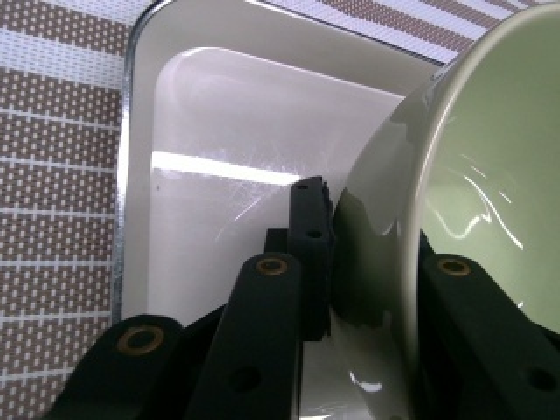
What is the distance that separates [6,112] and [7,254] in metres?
0.04

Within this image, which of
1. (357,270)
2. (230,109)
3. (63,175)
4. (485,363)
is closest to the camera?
(485,363)

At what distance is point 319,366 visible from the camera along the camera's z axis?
10.8cm

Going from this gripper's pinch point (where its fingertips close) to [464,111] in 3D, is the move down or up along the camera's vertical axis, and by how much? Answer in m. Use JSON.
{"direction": "up", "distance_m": 0.032}

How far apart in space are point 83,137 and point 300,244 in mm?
68

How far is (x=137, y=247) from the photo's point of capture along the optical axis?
105mm

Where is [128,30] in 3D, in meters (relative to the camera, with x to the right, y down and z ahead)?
(-0.045, -0.054, 0.119)

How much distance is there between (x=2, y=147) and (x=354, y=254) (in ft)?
0.29

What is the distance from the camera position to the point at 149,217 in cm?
10.8

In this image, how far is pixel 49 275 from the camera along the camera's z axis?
0.316 ft

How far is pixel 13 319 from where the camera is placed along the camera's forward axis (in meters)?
0.09

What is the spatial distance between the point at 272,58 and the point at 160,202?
64mm

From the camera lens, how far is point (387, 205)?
0.228 ft

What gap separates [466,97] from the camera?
0.10m

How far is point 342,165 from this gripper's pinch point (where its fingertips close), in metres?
0.04

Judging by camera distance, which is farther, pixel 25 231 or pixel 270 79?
pixel 270 79

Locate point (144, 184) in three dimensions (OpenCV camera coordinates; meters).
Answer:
(-0.037, -0.007, 0.109)

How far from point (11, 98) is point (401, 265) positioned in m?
0.10

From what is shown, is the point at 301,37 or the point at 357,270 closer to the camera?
the point at 357,270

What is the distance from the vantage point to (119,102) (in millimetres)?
113

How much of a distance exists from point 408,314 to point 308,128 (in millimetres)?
87

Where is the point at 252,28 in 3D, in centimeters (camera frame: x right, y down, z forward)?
(-0.9, -5.9, 12.4)

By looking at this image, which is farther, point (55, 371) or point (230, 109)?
point (230, 109)

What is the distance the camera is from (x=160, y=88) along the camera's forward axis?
0.12m

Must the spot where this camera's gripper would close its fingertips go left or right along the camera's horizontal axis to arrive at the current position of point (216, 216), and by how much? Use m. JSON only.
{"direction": "left", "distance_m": 0.039}

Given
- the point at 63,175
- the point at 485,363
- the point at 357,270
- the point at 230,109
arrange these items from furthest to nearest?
the point at 230,109
the point at 63,175
the point at 357,270
the point at 485,363

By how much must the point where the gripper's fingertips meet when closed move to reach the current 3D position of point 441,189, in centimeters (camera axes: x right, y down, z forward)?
(4.0, -0.9, 2.7)
